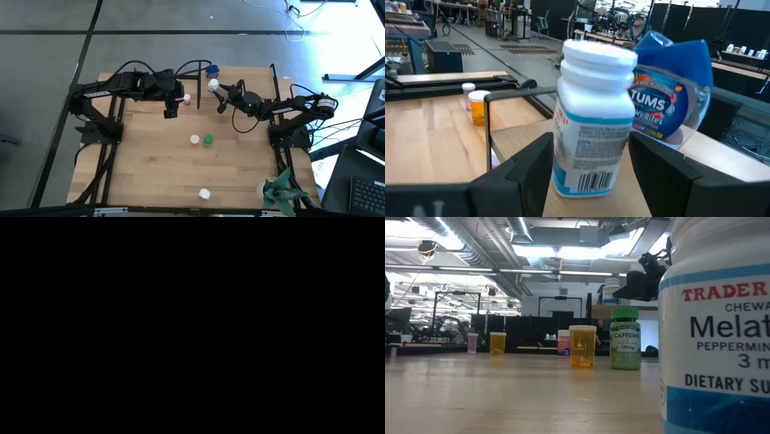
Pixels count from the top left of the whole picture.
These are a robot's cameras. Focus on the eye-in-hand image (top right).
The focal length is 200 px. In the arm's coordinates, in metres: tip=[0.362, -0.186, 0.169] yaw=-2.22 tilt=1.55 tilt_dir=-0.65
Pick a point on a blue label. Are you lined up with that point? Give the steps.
Blue label: at (592, 121)
Where the gripper would land if it went straight down: (595, 140)
Gap right in the picture: about -0.005 m
Gap up in the picture: about -0.012 m (measured in the arm's xy plane; from this camera angle, the point appears above the landing spot)
Picture right, in the arm's axes = (cos(yaw), sin(yaw)) = (cos(-2.22), sin(-2.22)) = (-0.605, -0.797)
Picture up, in the arm's axes = (-sin(yaw), cos(yaw)) = (0.797, -0.605)
Move = gap right * picture right + gap up * picture up = -0.005 * (-0.605, -0.797) + (-0.012) * (0.797, -0.605) = (-0.007, 0.011) m
New position = tip + move = (0.362, -0.186) + (-0.007, 0.011) = (0.355, -0.175) m
Distance to move = sqrt((-0.007)^2 + 0.011^2) = 0.013 m
Lined up (within 0.02 m)? 0.013 < 0.02, so yes
